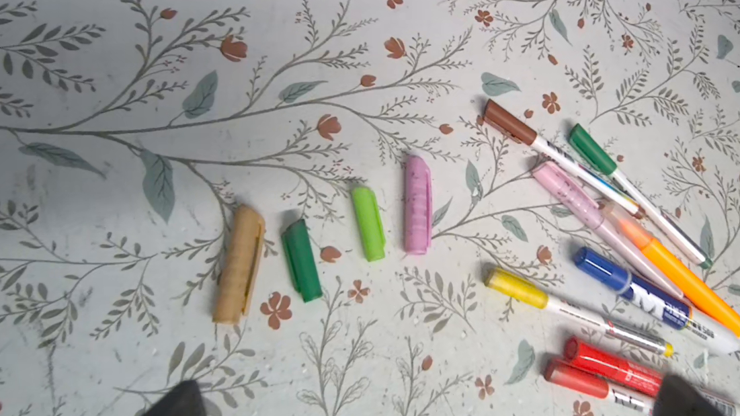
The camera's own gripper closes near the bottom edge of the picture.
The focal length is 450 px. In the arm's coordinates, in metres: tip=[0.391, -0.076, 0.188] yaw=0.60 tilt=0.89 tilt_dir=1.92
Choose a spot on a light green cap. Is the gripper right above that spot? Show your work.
Light green cap: at (365, 201)
Going straight down, the gripper lands at: (329, 365)
Gap right in the image ≈ 0.014 m
Gap up in the image ≈ 0.085 m
Image right, in the arm's axes = (cos(yaw), sin(yaw)) = (cos(0.60), sin(0.60)) = (0.825, 0.565)
Image up, in the arm's axes = (-sin(yaw), cos(yaw)) = (-0.565, 0.825)
Move = gap right * image right + gap up * image up = 0.014 * (0.825, 0.565) + 0.085 * (-0.565, 0.825) = (-0.036, 0.078) m
New position = tip + move = (0.391, -0.076) + (-0.036, 0.078) = (0.355, 0.002) m
Distance to move = sqrt((-0.036)^2 + 0.078^2) = 0.086 m
Lined up (within 0.02 m)? 0.086 >= 0.02, so no
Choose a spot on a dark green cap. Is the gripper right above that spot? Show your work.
Dark green cap: at (581, 139)
Going straight down, the gripper lands at: (329, 365)
Gap right in the image ≈ 0.175 m
Gap up in the image ≈ 0.141 m
Image right, in the arm's axes = (cos(yaw), sin(yaw)) = (cos(0.60), sin(0.60)) = (0.825, 0.565)
Image up, in the arm's axes = (-sin(yaw), cos(yaw)) = (-0.565, 0.825)
Move = gap right * image right + gap up * image up = 0.175 * (0.825, 0.565) + 0.141 * (-0.565, 0.825) = (0.065, 0.215) m
New position = tip + move = (0.391, -0.076) + (0.065, 0.215) = (0.456, 0.139) m
Distance to move = sqrt(0.065^2 + 0.215^2) = 0.225 m
Lined up (within 0.02 m)? 0.225 >= 0.02, so no
